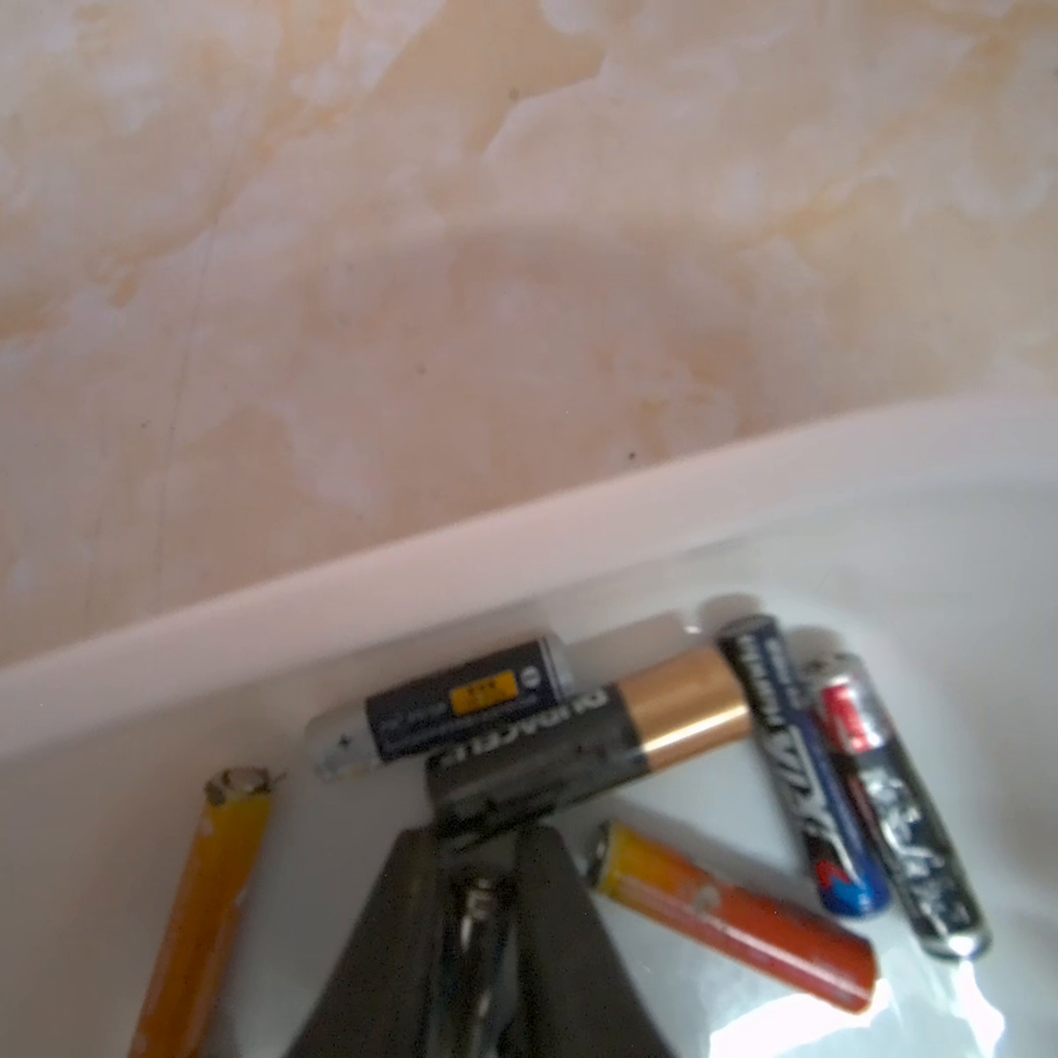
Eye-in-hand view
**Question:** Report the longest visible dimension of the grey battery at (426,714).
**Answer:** ~42 millimeters.

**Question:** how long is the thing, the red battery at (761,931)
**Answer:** ~42 millimeters.

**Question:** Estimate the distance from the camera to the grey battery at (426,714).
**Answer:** ~89 millimeters.

